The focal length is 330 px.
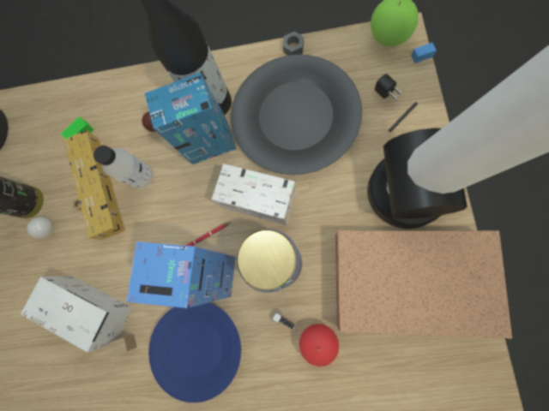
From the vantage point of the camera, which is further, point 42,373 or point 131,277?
point 42,373

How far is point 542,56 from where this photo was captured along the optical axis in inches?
9.82

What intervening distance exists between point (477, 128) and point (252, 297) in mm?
414

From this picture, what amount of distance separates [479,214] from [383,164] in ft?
3.57

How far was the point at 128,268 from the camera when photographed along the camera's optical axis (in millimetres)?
606

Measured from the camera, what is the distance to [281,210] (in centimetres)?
52.2

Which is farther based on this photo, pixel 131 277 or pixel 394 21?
pixel 394 21

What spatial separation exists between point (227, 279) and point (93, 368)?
29.0 centimetres

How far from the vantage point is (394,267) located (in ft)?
1.62

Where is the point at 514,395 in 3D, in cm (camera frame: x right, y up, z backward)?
(35.9, -28.5, -49.8)

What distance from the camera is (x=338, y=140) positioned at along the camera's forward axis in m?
0.60

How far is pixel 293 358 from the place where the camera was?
543mm

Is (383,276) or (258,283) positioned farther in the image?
(383,276)

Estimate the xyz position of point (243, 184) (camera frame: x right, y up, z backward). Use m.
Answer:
(-0.051, 0.034, -0.537)

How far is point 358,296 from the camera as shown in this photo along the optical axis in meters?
0.49

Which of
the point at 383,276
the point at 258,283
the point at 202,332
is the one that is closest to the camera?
the point at 258,283

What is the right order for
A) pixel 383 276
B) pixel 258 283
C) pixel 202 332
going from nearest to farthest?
pixel 258 283 < pixel 383 276 < pixel 202 332

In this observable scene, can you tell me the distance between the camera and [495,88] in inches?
11.89

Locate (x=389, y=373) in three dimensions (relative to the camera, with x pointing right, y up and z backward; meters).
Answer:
(0.181, -0.265, -0.522)

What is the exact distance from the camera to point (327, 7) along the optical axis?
66.42 inches

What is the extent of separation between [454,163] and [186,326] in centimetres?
47.6

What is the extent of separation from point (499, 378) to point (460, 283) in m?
0.17

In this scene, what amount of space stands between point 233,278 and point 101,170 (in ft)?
1.06
